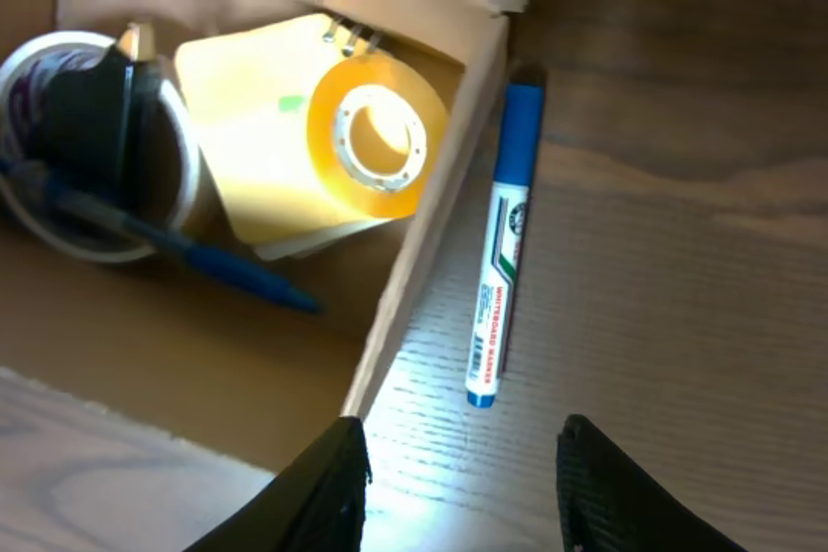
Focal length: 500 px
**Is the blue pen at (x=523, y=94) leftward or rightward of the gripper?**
right

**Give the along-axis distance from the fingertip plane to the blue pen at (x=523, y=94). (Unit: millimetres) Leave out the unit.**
133

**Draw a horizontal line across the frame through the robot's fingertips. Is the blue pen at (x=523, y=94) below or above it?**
above

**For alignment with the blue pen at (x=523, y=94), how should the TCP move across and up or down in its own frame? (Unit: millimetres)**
24 right; 54 up

